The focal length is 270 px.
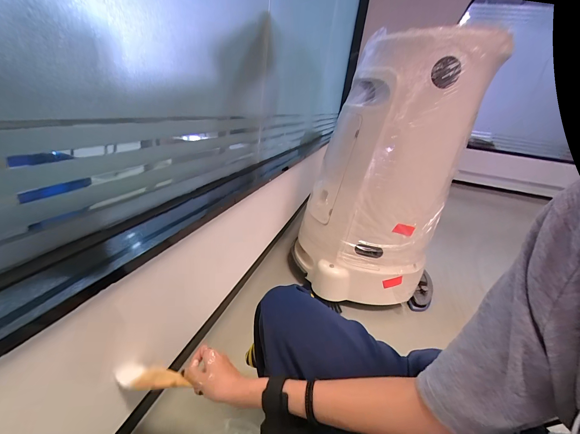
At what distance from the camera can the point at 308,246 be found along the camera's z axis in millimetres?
1235

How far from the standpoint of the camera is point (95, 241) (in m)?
0.449

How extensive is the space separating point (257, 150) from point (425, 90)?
62.1cm

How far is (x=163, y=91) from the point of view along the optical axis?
0.787 meters

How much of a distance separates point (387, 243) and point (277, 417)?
81.6 cm

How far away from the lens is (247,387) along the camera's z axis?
360mm

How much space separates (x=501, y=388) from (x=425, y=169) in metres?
0.875

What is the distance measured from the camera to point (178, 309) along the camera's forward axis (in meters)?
0.845

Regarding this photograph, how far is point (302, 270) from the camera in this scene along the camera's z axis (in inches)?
48.17

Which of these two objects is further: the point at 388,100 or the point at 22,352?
the point at 388,100

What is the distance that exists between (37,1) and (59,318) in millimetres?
551

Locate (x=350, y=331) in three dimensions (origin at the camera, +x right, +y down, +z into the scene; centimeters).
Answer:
(9.1, 17.3, 40.6)

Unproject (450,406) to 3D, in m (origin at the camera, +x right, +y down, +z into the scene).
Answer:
(0.154, 0.182, 0.258)

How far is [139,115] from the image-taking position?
0.790 metres

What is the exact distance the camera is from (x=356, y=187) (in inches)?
39.66

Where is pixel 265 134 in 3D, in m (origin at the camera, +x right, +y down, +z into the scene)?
(-0.100, -0.341, 1.107)

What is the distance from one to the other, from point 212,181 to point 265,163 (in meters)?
0.383

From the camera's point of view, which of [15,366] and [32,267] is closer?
[15,366]

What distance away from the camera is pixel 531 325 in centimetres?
20.6

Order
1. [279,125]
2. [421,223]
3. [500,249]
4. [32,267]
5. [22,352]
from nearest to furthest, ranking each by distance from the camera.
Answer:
[22,352] → [32,267] → [421,223] → [279,125] → [500,249]

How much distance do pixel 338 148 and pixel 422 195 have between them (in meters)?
0.365

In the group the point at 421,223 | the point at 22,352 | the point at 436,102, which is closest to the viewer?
the point at 22,352

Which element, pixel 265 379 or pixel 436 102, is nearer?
pixel 265 379
